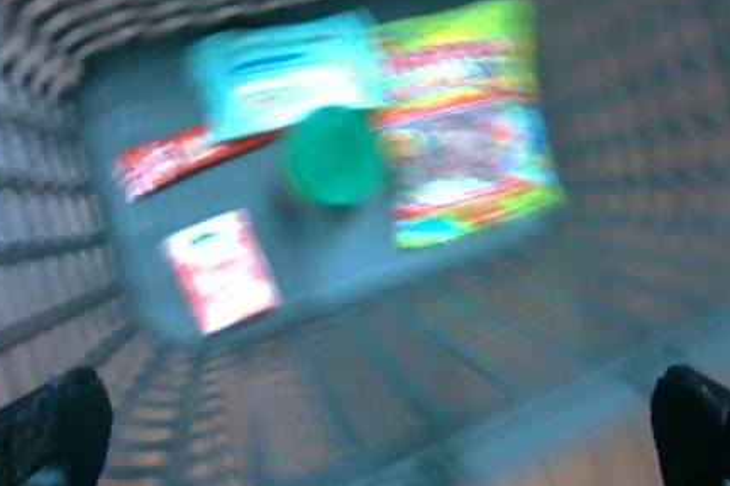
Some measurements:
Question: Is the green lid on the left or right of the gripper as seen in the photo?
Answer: left

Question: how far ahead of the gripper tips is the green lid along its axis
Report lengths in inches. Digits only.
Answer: 10.1

